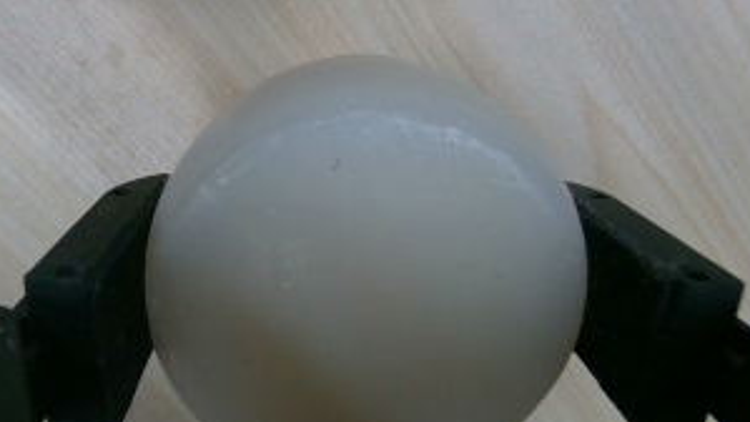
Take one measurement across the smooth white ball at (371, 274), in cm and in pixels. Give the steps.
Physical span ≈ 6.1 cm
Opposite edges: (161, 204), (573, 342)
Span in the image = √((573 − 161)² + (342 − 204)²) = 434 px
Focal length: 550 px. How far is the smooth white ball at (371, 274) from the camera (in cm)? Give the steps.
Depth = focal length × physical span ÷ span in the image = 550 × 6.1 ÷ 434 = 7.7 cm
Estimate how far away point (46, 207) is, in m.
0.152
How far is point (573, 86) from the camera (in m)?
0.146
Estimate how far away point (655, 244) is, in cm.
7.4
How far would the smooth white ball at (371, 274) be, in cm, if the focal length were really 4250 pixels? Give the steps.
Depth = focal length × physical span ÷ span in the image = 4250 × 6.1 ÷ 434 = 59.7 cm
